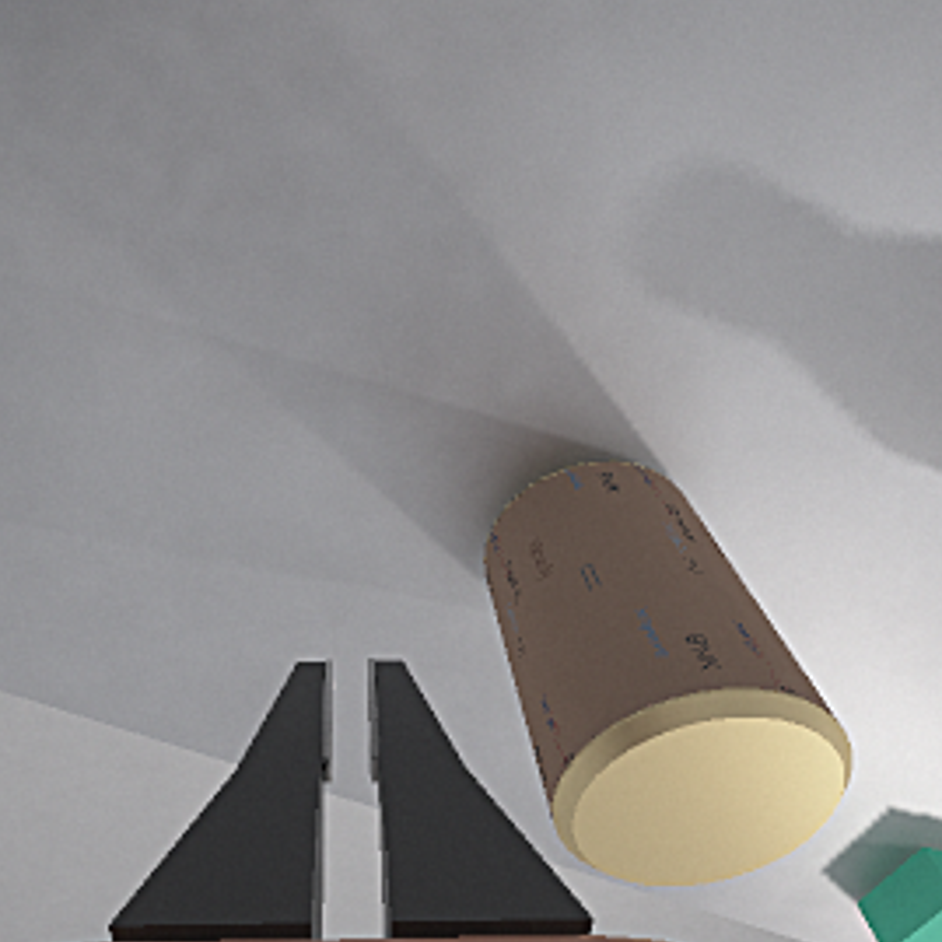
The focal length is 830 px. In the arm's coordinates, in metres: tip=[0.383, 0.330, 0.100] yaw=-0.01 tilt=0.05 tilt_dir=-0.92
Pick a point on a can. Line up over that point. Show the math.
Can: at (656, 684)
Spot straight below the gripper: (336, 400)
Offset right in the picture ≈ 0.071 m
Offset up in the picture ≈ -0.026 m
Picture right, in the arm's axes = (cos(yaw), sin(yaw)) = (cos(-0.01), sin(-0.01)) = (1.000, -0.010)
Picture up, in the arm's axes = (-sin(yaw), cos(yaw)) = (0.010, 1.000)
Move = offset right × picture right + offset up × picture up = 0.071 × (1.000, -0.010) + (-0.026) × (0.010, 1.000) = (0.071, -0.027) m
New position = tip + move = (0.383, 0.330) + (0.071, -0.027) = (0.454, 0.303) m
Length of the move = √(0.071² + (-0.027)²) = 0.076 m
Lined up already (within 0.02 m)? 0.076 ≥ 0.02, so no
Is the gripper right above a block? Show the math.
Block: at (940, 908)
Spot straight below the gripper: (336, 400)
Offset right in the picture ≈ 0.278 m
Offset up in the picture ≈ -0.262 m
Picture right, in the arm's axes = (cos(yaw), sin(yaw)) = (cos(-0.01), sin(-0.01)) = (1.000, -0.010)
Picture up, in the arm's axes = (-sin(yaw), cos(yaw)) = (0.010, 1.000)
Move = offset right × picture right + offset up × picture up = 0.278 × (1.000, -0.010) + (-0.262) × (0.010, 1.000) = (0.275, -0.265) m
New position = tip + move = (0.383, 0.330) + (0.275, -0.265) = (0.658, 0.065) m
Length of the move = √(0.275² + (-0.265)²) = 0.382 m
Lined up (within 0.02 m)? 0.382 ≥ 0.02, so no
